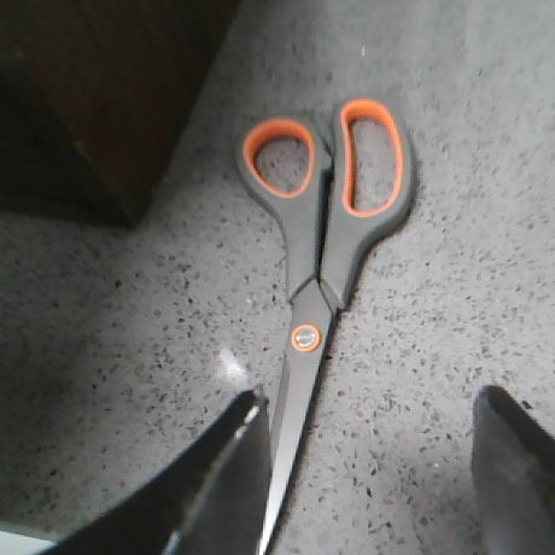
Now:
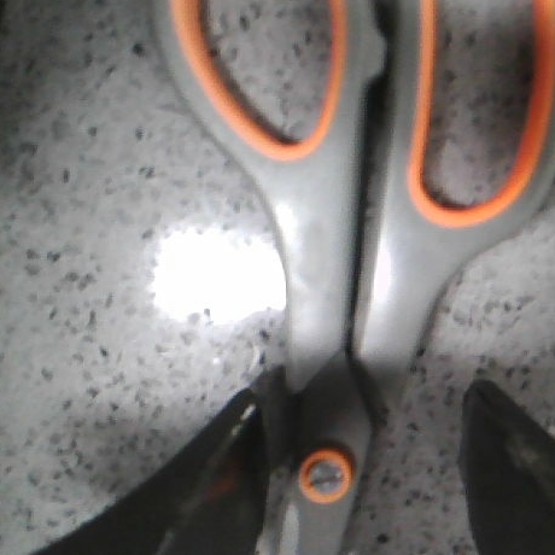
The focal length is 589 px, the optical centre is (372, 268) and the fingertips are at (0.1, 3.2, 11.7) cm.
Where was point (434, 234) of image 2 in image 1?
[355, 220]
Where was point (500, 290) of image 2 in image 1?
[395, 258]
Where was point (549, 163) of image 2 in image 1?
[405, 191]
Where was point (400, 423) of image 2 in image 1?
[348, 327]
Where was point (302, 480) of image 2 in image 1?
[293, 340]
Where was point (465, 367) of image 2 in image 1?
[381, 295]
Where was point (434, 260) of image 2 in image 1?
[356, 230]
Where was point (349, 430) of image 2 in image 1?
[318, 316]
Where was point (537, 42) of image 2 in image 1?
[395, 153]
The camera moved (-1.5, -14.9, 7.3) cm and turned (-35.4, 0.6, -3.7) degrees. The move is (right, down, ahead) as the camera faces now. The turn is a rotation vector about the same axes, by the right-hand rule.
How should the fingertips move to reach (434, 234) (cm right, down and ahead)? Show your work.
In image 1: (355, 220)
Lens distortion: small
Without the rotation = (355, 220) rotated by (35.4, -0.6, 3.7) degrees = (361, -229)
Disparity in y = -229 - 234 = -463 px
Pixels from centre = -229 - 268 = -497 px
Depth = (focal length * move down - pixels from centre * move ahead) / disparity = (589 * (-14.9) - (-497) * 7.3) / (-463) = (-8776.1 - (-3628.1)) / (-463) = -5148 / (-463) = 11.1 cm
Right of the camera = (x - centre x) * depth / focal length = (434 - 372) * 11.1 / 589 = 1.2 cm
Down from the camera = (y - centre y) * depth / focal length = (234 - 268) * 11.1 / 589 = -0.6 cm
Offset = (right, down, depth) - fingertips = (1.2, -0.6, 11.1) - (0.1, 3.2, 11.7) = (1.1, -3.8, -0.6) cm
Between the fingers? no
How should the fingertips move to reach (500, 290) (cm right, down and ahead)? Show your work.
In image 1: (395, 258)
Lens distortion: small
Without the rotation = (395, 258) rotated by (35.4, -0.6, 3.7) degrees = (408, -163)
Disparity in y = -163 - 290 = -453 px
Pixels from centre = -163 - 268 = -431 px
Depth = (focal length * move down - pixels from centre * move ahead) / disparity = (589 * (-14.9) - (-431) * 7.3) / (-453) = (-8776.1 - (-3146.3)) / (-453) = -5629.8 / (-453) = 12.4 cm
Right of the camera = (x - centre x) * depth / focal length = (500 - 372) * 12.4 / 589 = 2.7 cm
Down from the camera = (y - centre y) * depth / focal length = (290 - 268) * 12.4 / 589 = 0.5 cm
Offset = (right, down, depth) - fingertips = (2.7, 0.5, 12.4) - (0.1, 3.2, 11.7) = (2.6, -2.7, 0.7) cm
Between the fingers? no
